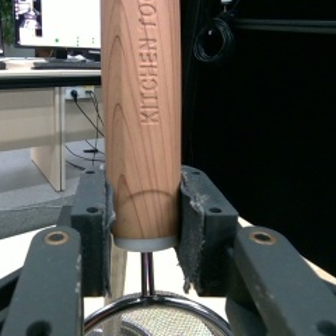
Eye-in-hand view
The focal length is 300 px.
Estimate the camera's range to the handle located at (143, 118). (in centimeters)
9.5 cm
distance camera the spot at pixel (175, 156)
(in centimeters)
10.3 cm
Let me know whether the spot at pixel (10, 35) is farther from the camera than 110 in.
no
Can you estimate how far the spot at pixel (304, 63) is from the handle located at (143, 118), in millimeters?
1237 mm
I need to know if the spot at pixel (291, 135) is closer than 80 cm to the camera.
no
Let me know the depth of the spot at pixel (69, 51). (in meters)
1.915 m
